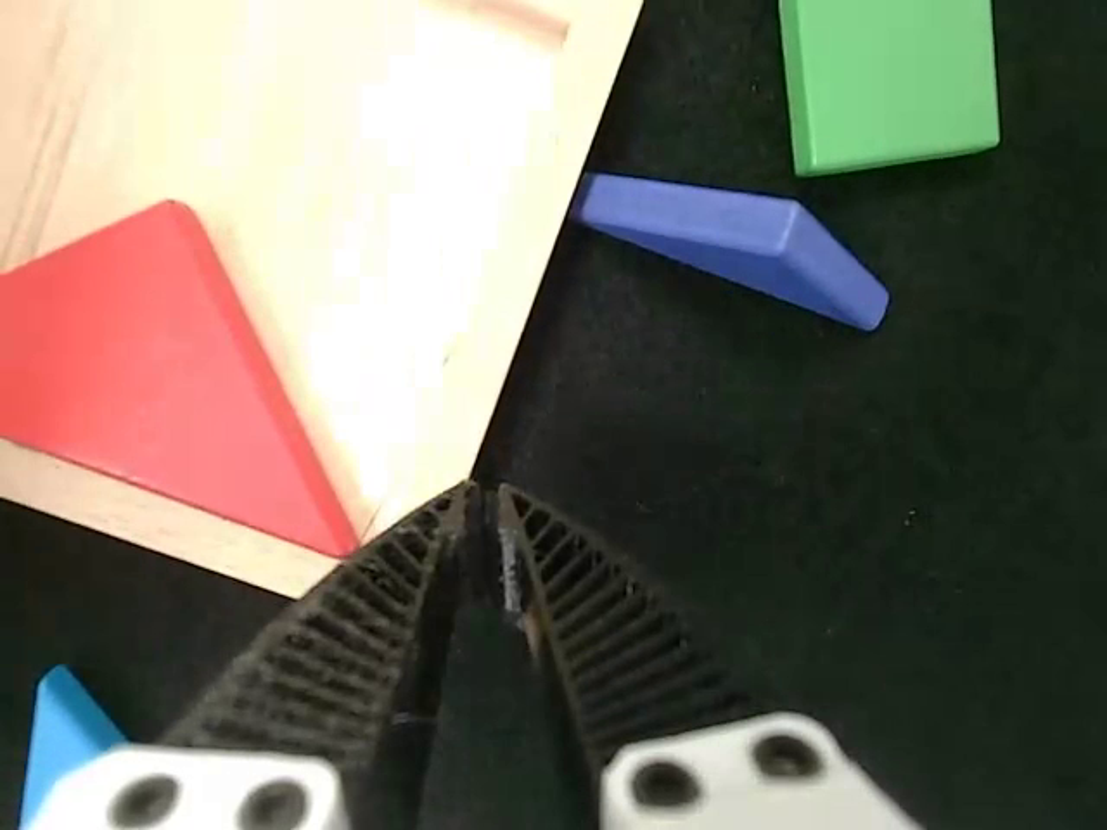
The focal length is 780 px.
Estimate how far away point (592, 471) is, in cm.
15.6
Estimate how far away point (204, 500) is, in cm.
14.3
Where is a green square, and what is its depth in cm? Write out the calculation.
Location: (889, 76)
Endpoints: (789, 88), (994, 74)
Apparent size = sqrt((994 - 789)^2 + (88 - 74)^2) = 205 px
True size: about 3.7 cm
Depth = focal length * true size / apparent size = 780 * 3.7 / 205 = 14.1 cm
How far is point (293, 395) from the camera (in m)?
0.148
